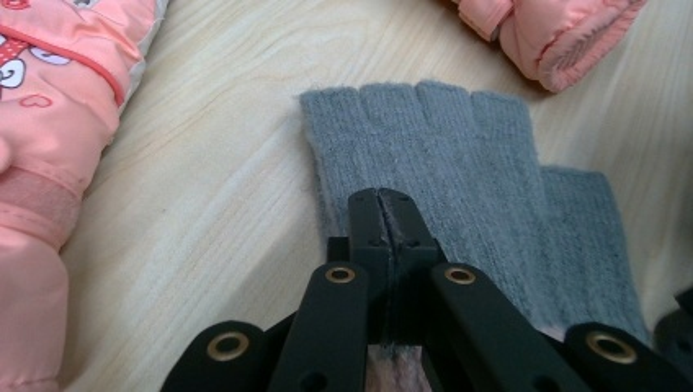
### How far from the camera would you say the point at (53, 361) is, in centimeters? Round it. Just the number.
9

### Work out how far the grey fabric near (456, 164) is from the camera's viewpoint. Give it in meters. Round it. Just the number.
0.14

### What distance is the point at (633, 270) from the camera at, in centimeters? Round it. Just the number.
14

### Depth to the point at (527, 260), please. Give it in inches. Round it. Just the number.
5

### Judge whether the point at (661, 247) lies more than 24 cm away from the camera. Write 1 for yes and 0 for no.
0

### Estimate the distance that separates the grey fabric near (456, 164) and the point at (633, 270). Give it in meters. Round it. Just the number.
0.08

